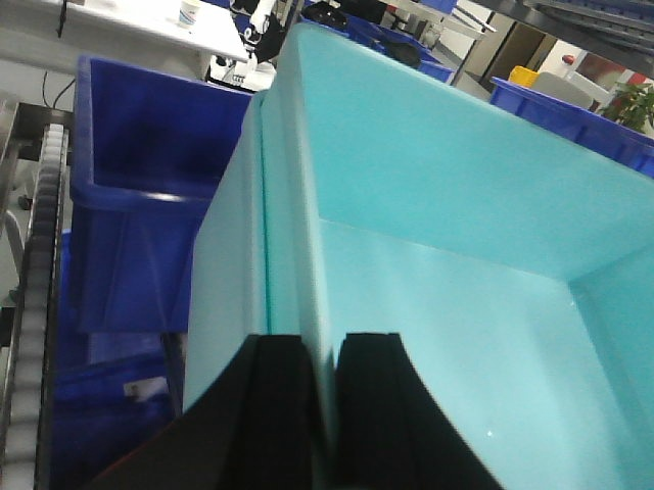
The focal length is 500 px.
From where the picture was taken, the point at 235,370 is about 98 millimetres away.
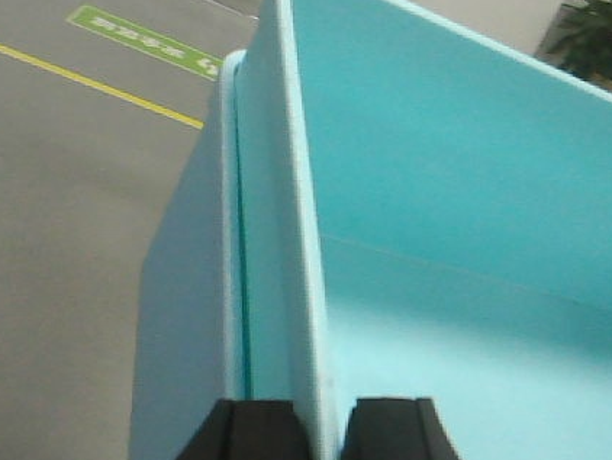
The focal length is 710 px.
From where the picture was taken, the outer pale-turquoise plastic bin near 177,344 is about 181 millimetres away.
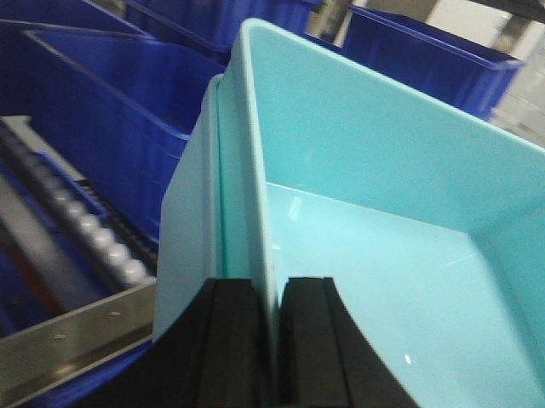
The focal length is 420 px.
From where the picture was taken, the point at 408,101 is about 239 millimetres away.
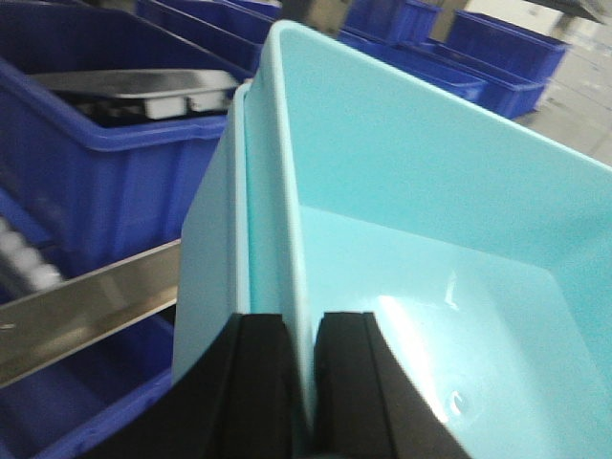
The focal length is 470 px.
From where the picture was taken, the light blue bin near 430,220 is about 299 millimetres away.
